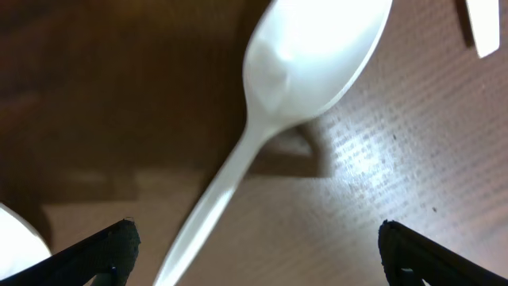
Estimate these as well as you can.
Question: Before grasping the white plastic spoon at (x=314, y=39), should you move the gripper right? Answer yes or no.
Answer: Yes

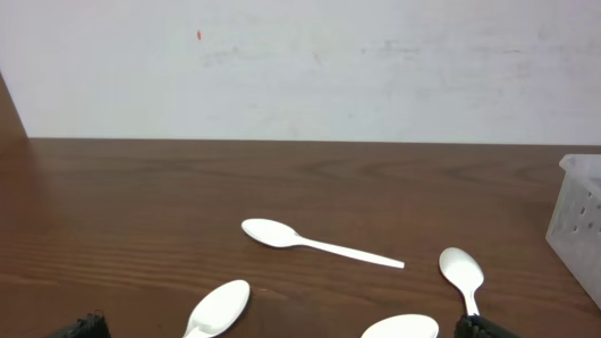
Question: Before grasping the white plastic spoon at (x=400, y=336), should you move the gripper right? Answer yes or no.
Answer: Yes

